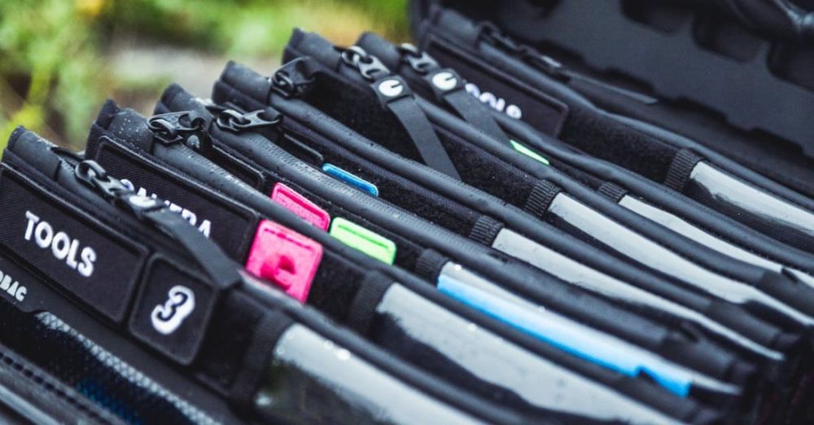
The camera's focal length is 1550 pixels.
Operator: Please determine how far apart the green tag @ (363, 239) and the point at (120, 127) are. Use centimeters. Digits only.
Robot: 12.6
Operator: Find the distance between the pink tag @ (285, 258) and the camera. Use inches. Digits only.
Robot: 25.2
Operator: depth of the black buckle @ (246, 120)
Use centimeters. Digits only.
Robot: 71.6
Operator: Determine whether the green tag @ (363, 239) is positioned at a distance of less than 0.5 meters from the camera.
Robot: No.
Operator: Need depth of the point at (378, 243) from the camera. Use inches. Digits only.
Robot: 25.8
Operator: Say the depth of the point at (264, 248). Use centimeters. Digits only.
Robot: 64.4
